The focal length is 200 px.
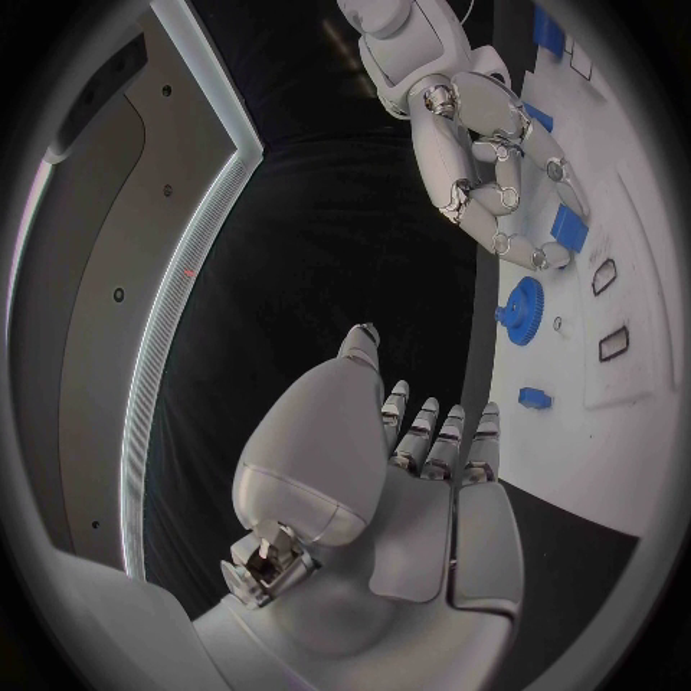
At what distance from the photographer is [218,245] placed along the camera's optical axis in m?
1.062

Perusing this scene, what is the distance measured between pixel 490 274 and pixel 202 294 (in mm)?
1364

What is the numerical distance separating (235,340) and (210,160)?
111.8 centimetres

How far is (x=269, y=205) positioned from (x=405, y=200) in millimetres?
772

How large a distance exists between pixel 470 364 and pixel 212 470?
1.016 m

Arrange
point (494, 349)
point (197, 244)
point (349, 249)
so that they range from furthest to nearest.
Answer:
point (197, 244)
point (349, 249)
point (494, 349)

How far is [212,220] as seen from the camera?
1.065m

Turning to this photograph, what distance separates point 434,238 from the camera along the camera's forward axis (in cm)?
66.3

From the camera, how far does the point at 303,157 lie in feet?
3.373

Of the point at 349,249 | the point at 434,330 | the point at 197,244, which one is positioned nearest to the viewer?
the point at 434,330

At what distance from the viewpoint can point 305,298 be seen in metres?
0.749

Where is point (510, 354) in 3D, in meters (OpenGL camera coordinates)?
(0.190, -0.008, -0.185)

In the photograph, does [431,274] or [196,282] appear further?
[196,282]

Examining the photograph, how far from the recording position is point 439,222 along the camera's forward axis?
672mm

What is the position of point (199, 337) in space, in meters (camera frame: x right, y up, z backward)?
(-0.841, 0.038, -0.902)

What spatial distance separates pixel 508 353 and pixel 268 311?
2.682ft

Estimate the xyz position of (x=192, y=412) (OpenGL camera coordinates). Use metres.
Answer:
(-0.820, -0.277, -0.798)

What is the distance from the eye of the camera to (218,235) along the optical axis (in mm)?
1102

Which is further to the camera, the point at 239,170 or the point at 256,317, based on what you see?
the point at 239,170

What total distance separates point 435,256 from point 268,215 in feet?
2.953

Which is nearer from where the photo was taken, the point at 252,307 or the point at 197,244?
the point at 252,307

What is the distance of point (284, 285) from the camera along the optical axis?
0.797 metres

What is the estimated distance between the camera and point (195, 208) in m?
0.948
